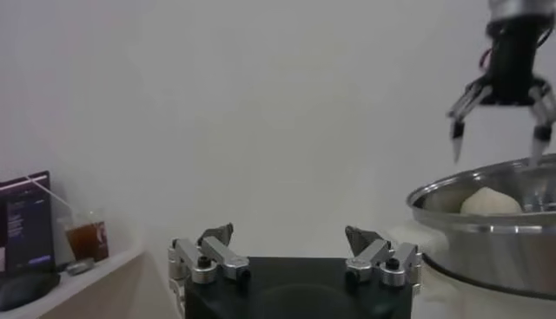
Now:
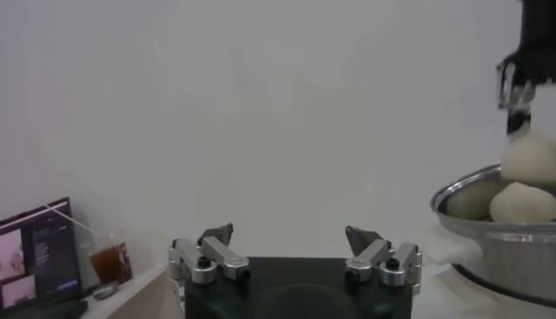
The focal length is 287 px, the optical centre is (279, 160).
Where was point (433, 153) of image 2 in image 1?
[415, 158]
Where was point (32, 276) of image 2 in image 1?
[3, 249]
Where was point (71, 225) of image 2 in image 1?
[49, 199]
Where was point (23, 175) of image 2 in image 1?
[2, 144]
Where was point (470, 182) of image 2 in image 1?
[445, 185]
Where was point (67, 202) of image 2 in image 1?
[46, 176]
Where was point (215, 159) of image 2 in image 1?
[203, 145]
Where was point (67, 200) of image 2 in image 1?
[47, 174]
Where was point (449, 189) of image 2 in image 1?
[425, 189]
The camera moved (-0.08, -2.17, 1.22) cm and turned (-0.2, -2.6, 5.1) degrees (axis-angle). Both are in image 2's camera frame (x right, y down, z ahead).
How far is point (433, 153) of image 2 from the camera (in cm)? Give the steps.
Same point in image 1: (415, 158)
Lens distortion: small
Corrected for the turn = (415, 158) rotated by (0.2, 2.6, -5.1) degrees = (431, 144)
Parallax in y = 144 - 153 = -9 px, too small to triangulate
Depth ≈ 65.9 cm
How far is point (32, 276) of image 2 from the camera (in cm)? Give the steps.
Same point in image 1: (3, 249)
Lens distortion: small
Corrected for the turn = (3, 249) rotated by (0.2, 2.6, -5.1) degrees = (36, 267)
Parallax in y = 267 - 276 = -9 px, too small to triangulate
Depth ≈ 72.3 cm
